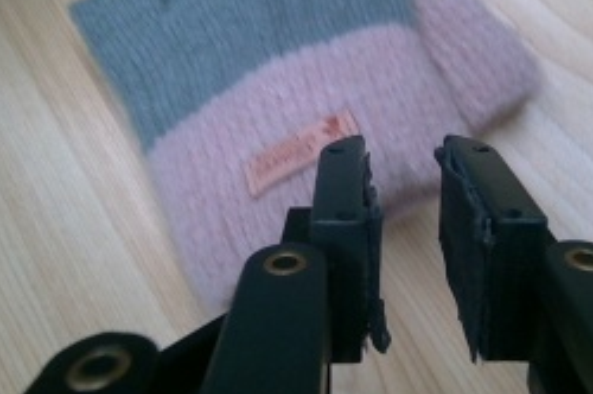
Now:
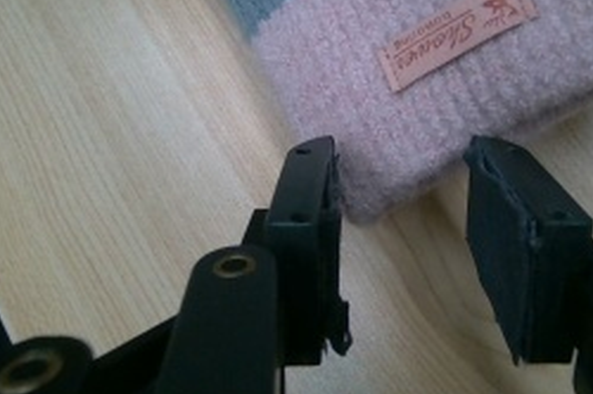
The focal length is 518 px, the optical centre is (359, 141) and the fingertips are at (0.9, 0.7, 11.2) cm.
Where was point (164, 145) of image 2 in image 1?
[74, 241]
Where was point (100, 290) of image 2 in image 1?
[3, 376]
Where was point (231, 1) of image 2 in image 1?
[135, 120]
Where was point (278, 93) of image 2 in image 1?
[163, 197]
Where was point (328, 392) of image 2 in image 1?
out of view
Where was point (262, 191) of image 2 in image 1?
[160, 284]
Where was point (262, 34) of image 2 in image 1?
[156, 148]
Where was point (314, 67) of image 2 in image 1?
[192, 176]
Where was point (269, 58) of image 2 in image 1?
[158, 167]
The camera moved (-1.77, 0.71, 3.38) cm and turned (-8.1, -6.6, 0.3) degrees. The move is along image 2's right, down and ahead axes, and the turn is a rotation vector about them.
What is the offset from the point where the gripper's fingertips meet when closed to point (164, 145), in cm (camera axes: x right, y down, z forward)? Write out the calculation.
Match in image 1: (74, 241)
Lens distortion: small
With the camera's turn undone = (74, 241) rotated by (8.1, 6.6, -0.3) degrees = (152, 164)
Parallax in y = 164 − 145 = 19 px
Pixels from centre = 164 − 141 = 23 px
Depth = (focal length × move down − pixels from centre × move ahead) ÷ parallax = (518 × 0.71 − 23 × 3.38) ÷ 19 = (367.78 − 77.74) ÷ 19 = 290.04 ÷ 19 = 15.3 cm
Right of the camera = (x − centre x) × depth ÷ focal length = (164 − 359) × 15.3 ÷ 518 = -5.8 cm
Down from the camera = (y − centre y) × depth ÷ focal length = (145 − 141) × 15.3 ÷ 518 = 0.1 cm
From the fingertips = (right, down, depth) − fingertips = (-5.8, 0.1, 15.3) − (0.9, 0.7, 11.2) = (-6.7, -0.6, 4.1) cm
If I closed now, would that point be between the fingertips? no
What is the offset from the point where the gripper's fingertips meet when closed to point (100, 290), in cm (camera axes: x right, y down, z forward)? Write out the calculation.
Match in image 1: (3, 376)
Lens distortion: small
With the camera's turn undone = (3, 376) rotated by (8.1, 6.6, -0.3) degrees = (100, 282)
Parallax in y = 282 − 290 = -8 px, too small to triangulate
Depth by eye ≈ 14.1 cm
Right of the camera = (x − centre x) × depth ÷ focal length = (100 − 359) × 14.1 ÷ 518 = -7.0 cm
Down from the camera = (y − centre y) × depth ÷ focal length = (290 − 141) × 14.1 ÷ 518 = 4.1 cm
From the fingertips = (right, down, depth) − fingertips = (-7.0, 4.1, 14.1) − (0.9, 0.7, 11.2) = (-7.9, 3.4, 2.9) cm
If I closed now, would that point be between the fingertips? no
